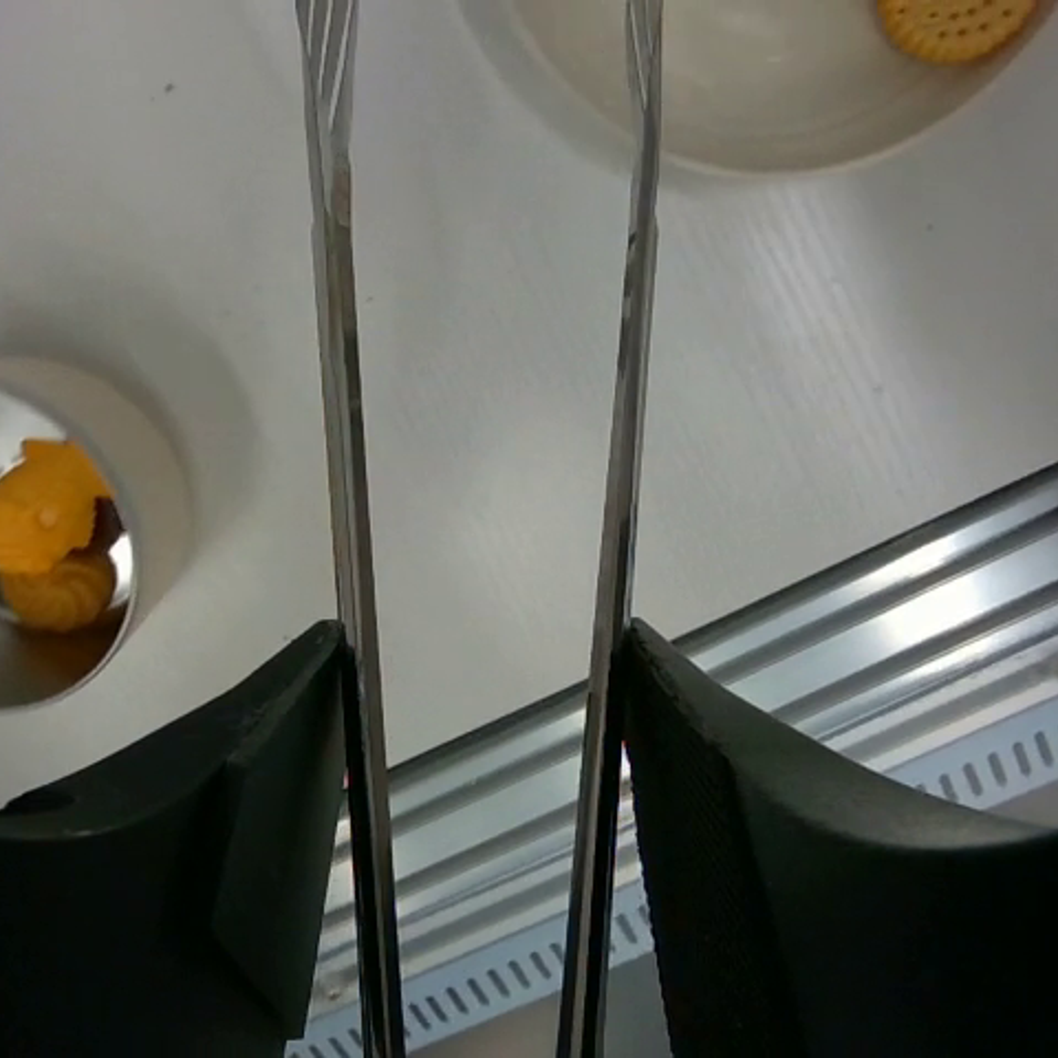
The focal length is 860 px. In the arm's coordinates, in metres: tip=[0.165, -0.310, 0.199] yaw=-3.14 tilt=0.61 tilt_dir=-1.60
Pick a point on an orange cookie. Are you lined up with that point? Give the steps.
Orange cookie: pixel (959, 34)
Where the gripper would land, going straight down: (474, 453)
Gap right in the picture ≈ 0.154 m
Gap up in the picture ≈ 0.137 m
Picture right, in the arm's axes = (cos(yaw), sin(yaw)) = (cos(-3.14), sin(-3.14)) = (-1.000, -0.002)
Picture up, in the arm's axes = (-sin(yaw), cos(yaw)) = (0.002, -1.000)
Move = gap right * picture right + gap up * picture up = 0.154 * (-1.000, -0.002) + 0.137 * (0.002, -1.000) = (-0.154, -0.137) m
Target = tip + move = (0.165, -0.310) + (-0.154, -0.137) = (0.011, -0.447) m
Length of the move = sqrt((-0.154)^2 + (-0.137)^2) = 0.206 m
Lined up (within 0.02 m)? 0.206 >= 0.02, so no
